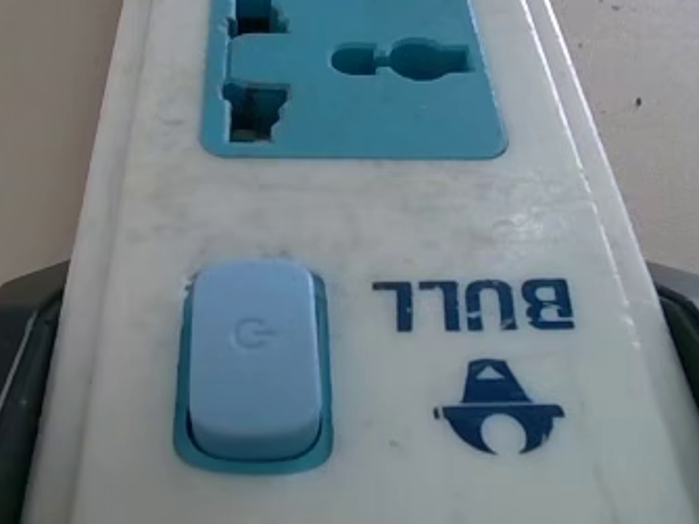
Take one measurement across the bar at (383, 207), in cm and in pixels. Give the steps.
Physical size: about 5.8 cm
Opposite edges: (66, 323), (590, 133)
Apparent size = sqrt((590 - 66)^2 + (323 - 133)^2) = 557 px
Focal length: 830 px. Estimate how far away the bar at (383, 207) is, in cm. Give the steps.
Depth = focal length * physical size / apparent size = 830 * 5.8 / 557 = 8.6 cm
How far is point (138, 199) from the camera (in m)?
0.08
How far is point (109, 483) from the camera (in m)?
0.06
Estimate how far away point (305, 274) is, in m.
0.07
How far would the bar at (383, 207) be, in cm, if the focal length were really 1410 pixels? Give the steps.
Depth = focal length * physical size / apparent size = 1410 * 5.8 / 557 = 14.7 cm
